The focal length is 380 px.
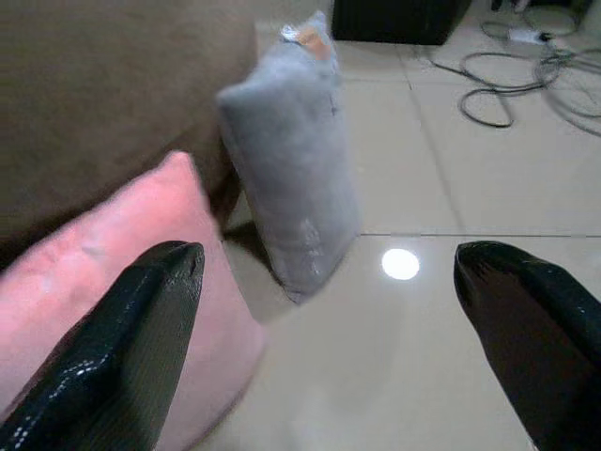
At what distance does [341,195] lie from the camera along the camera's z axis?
62.1 cm

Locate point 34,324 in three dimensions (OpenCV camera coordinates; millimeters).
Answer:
(-192, 74, 279)

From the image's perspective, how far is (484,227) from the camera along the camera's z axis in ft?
2.61

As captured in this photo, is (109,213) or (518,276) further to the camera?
(109,213)

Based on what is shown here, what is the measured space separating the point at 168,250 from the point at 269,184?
0.43 metres

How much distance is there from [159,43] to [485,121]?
862 millimetres

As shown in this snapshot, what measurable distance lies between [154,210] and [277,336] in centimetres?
36.0

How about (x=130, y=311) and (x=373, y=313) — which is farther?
(x=373, y=313)

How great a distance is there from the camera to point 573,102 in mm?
1075

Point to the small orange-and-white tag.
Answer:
[302, 35]

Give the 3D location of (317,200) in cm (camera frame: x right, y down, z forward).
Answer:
(2.8, -3.2, 56.8)

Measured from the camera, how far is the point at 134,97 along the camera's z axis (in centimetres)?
39.9

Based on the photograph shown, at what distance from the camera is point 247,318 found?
0.51 metres

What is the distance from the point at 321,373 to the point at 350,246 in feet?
0.77

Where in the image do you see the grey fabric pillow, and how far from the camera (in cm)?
(286,160), 49.8 cm

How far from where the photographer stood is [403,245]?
755 millimetres

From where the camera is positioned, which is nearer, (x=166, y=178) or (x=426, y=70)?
(x=166, y=178)

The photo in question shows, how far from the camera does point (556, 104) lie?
1.07 meters

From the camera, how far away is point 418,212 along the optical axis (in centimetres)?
80.8
